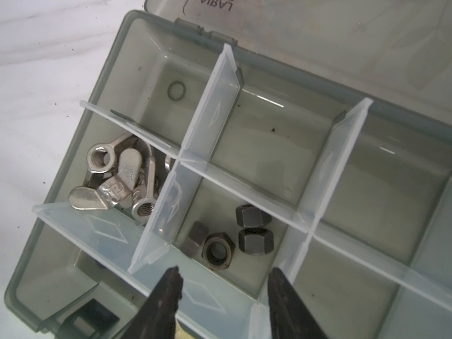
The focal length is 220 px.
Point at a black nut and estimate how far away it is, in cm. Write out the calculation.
Location: (254, 238)
Endpoints: (238, 241), (273, 241)
Apparent size = 273 - 238 = 35 px
Real size: about 2.3 cm
Depth = focal length * real size / apparent size = 220 * 2.3 / 35 = 14.5 cm
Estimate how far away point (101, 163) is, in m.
0.156
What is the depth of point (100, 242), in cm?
13.0
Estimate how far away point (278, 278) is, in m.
0.084
